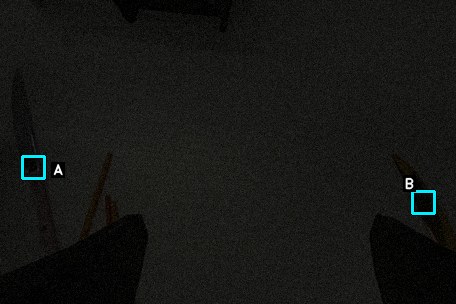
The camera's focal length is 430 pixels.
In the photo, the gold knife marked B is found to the right of the gripper.
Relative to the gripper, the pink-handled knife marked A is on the left.
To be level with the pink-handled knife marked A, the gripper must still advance 7.4in.
